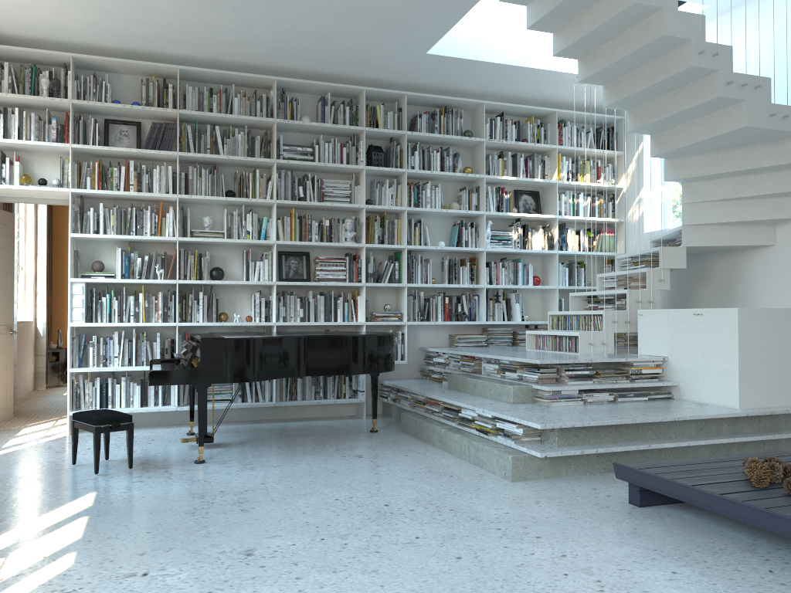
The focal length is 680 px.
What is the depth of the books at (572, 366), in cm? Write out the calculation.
Edge pixels: (556, 366), (592, 367)
True size: about 26.3 cm
Size in pixels = sqrt((592 - 556)^2 + (367 - 366)^2) = 36 px
Depth = focal length * true size / size in pixels = 680 * 26.3 / 36 = 496.8 cm
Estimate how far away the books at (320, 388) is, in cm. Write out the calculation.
Edge pixels: (320, 376), (320, 399)
True size: about 22.4 cm
Size in pixels = 399 - 376 = 23 px
Depth = focal length * true size / size in pixels = 680 * 22.4 / 23 = 662.3 cm
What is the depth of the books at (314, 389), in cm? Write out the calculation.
Edge pixels: (314, 376), (315, 399)
True size: about 22.1 cm
Size in pixels = sqrt((315 - 314)^2 + (399 - 376)^2) = 23 px
Depth = focal length * true size / size in pixels = 680 * 22.1 / 23 = 653.4 cm
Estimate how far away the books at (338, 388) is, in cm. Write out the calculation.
Edge pixels: (339, 375), (338, 398)
True size: about 21.5 cm
Size in pixels = sqrt((339 - 338)^2 + (398 - 375)^2) = 23 px
Depth = focal length * true size / size in pixels = 680 * 21.5 / 23 = 635.7 cm
